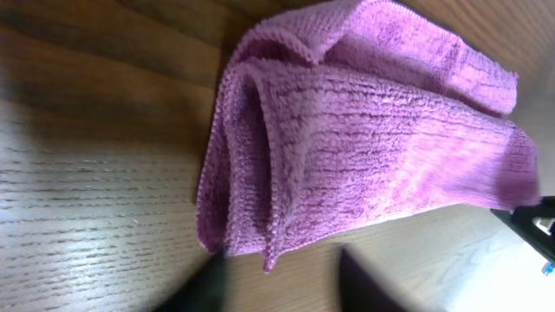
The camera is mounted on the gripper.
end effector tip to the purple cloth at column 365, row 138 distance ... 2.5 inches
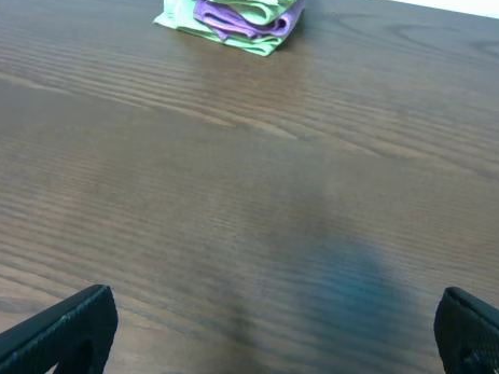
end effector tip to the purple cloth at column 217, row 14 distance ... 13.8 inches
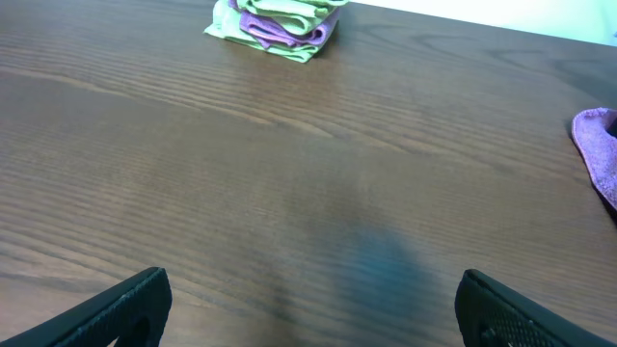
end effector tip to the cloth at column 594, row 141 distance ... 15.5 inches
